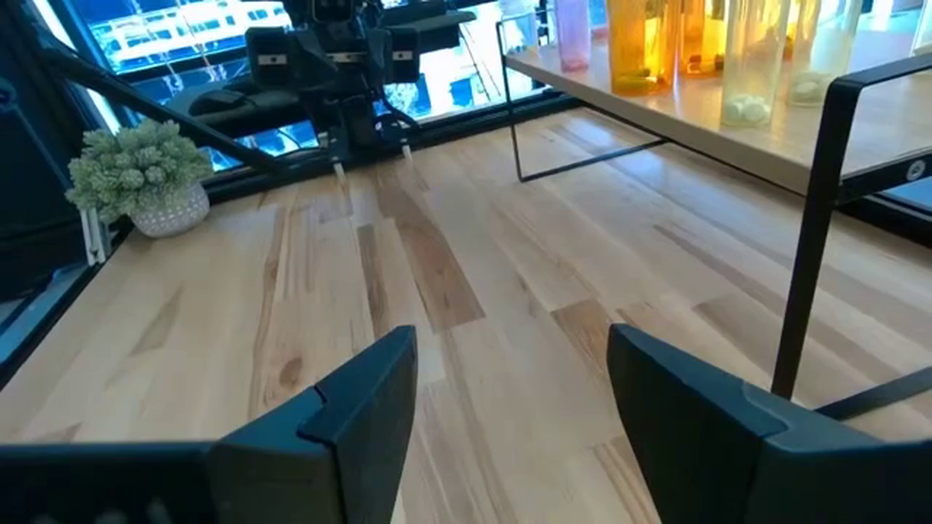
**Question:** What depth does the camera see the small bottle located at [826, 26] at, in mm? Use a full sentence.
**Answer:** The depth at the small bottle located at [826, 26] is 240 mm.

**Question:** From what the wrist cam shows, up or down to be dead-on the small bottle located at [826, 26]? Use a full sentence.
**Answer:** In the camera picture, the jaws need to travel toward the small bottle located at [826, 26] by going up.

**Question:** How far across, left or right, is the small bottle located at [826, 26] from the jaws, in mm? Use a full sentence.
**Answer:** The side-to-side move that centers the gripper on the small bottle located at [826, 26] is 171 mm to the right.

